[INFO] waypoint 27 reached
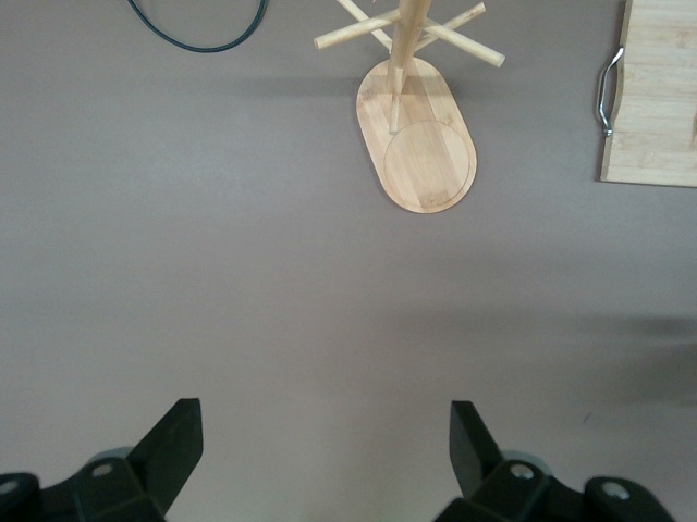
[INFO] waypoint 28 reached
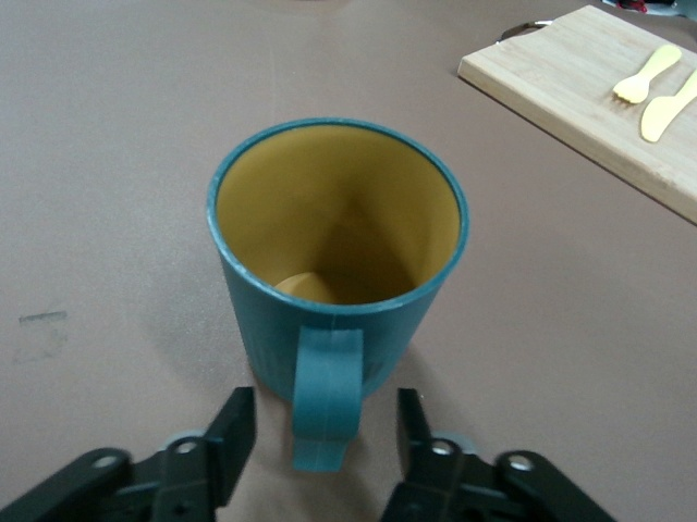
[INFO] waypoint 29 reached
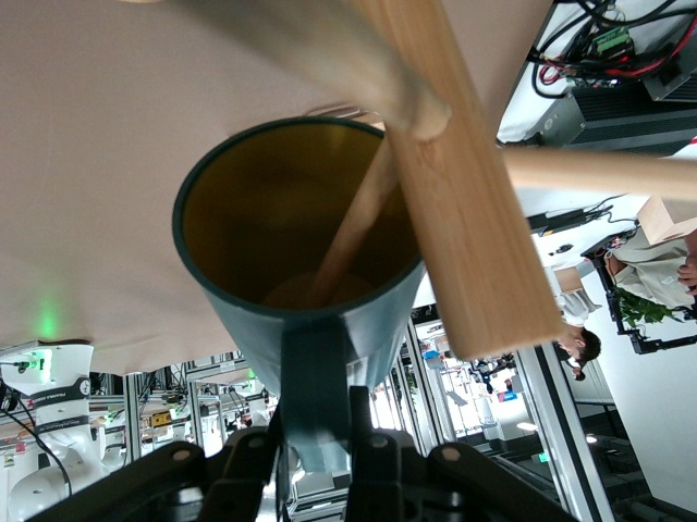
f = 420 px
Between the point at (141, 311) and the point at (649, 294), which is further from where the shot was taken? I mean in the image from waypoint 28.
the point at (649, 294)
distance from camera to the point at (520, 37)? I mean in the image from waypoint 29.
41.1 centimeters
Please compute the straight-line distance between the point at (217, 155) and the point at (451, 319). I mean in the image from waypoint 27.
41.7 centimeters
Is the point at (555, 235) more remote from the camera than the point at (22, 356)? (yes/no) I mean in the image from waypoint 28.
yes
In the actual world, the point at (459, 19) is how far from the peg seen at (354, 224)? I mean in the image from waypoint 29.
33.7 centimeters
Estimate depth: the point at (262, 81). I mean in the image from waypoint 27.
59.0 centimeters
